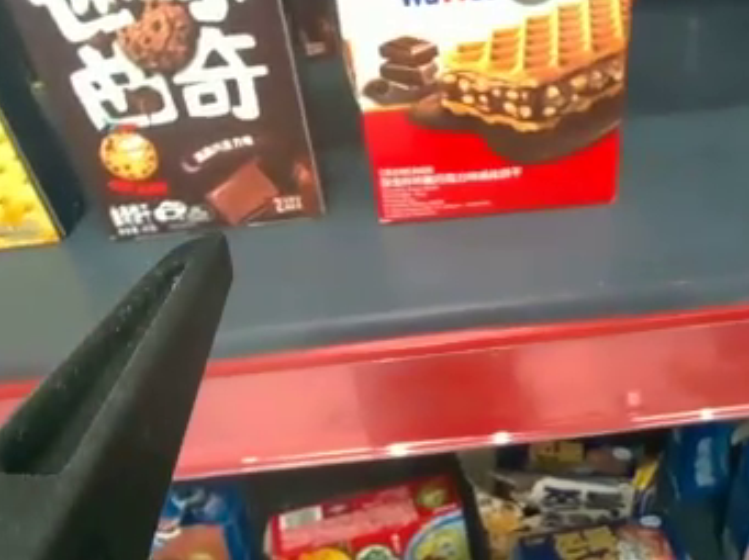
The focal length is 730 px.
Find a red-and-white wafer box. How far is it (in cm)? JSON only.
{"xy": [495, 45], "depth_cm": 25.2}
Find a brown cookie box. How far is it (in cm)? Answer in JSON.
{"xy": [154, 64], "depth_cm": 25.4}
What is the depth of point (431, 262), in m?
0.273
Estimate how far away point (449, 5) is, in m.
0.242
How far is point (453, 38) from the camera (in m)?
0.249
